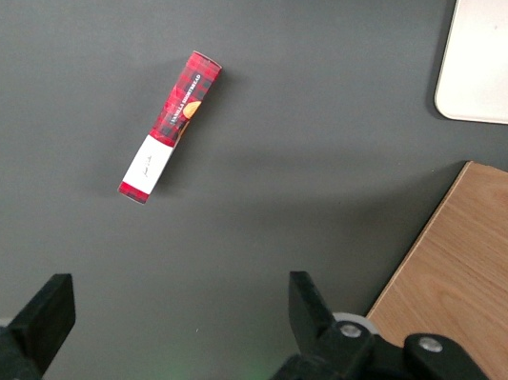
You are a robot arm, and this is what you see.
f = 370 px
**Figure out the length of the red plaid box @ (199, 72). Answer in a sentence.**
It comes to about 20.8 centimeters.

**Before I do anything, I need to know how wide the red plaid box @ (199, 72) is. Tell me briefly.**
The red plaid box @ (199, 72): about 3.5 centimeters.

